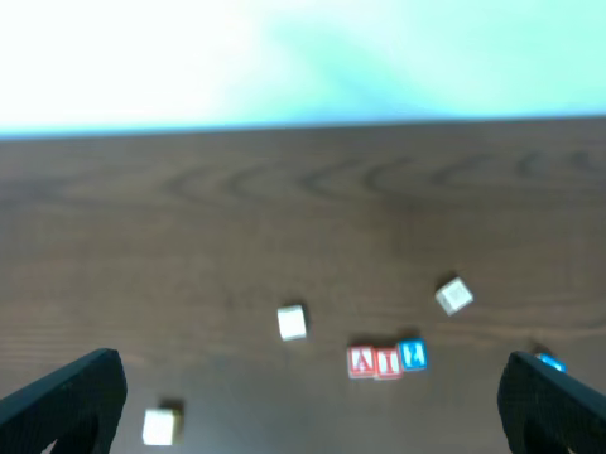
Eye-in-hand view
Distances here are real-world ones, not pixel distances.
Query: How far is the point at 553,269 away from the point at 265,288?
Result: 0.400 m
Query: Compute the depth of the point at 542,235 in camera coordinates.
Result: 0.583 m
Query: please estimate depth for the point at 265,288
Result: 0.554 m
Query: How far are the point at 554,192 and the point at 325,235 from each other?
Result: 0.357 m
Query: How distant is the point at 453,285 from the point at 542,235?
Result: 0.173 m
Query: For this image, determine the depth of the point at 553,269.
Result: 0.562 m
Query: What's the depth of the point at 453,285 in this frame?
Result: 0.525 m
